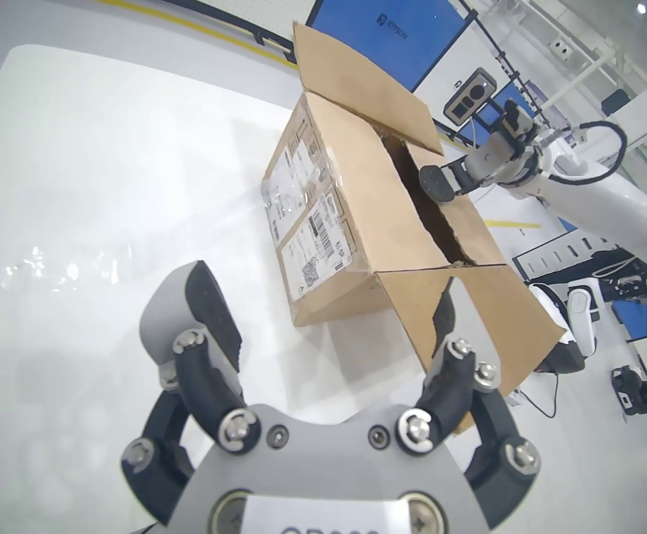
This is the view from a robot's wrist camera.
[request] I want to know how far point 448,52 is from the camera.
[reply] Its depth is about 2361 mm.
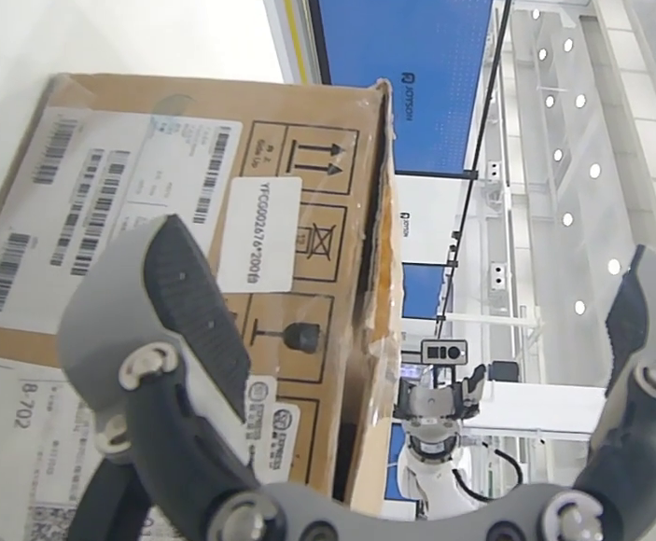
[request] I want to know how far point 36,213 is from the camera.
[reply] Its depth is about 211 mm.
